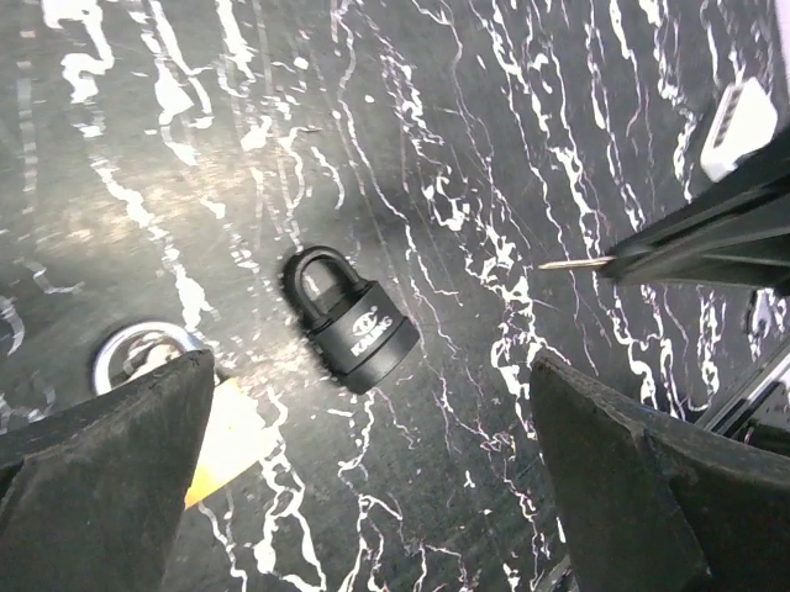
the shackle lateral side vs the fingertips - Left
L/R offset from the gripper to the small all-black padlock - Left: 0.6 cm
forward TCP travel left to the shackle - 14.4 cm
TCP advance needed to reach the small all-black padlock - 10.7 cm
